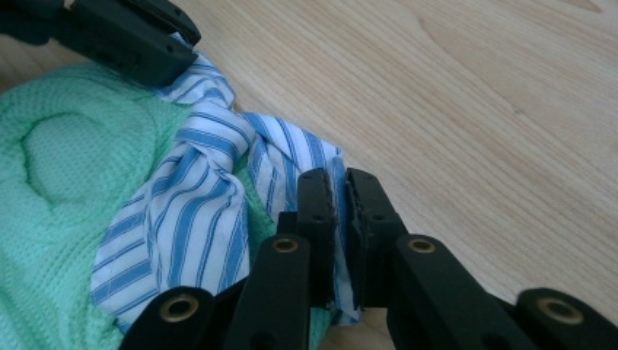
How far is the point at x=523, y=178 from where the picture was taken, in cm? 11.4 centimetres.
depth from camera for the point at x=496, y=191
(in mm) 114 millimetres.
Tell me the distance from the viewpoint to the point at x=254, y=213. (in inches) 3.4 inches.
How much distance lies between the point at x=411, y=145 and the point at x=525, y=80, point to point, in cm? 5.5 centimetres.
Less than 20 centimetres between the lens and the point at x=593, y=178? Yes.
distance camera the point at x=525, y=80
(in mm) 127 millimetres.
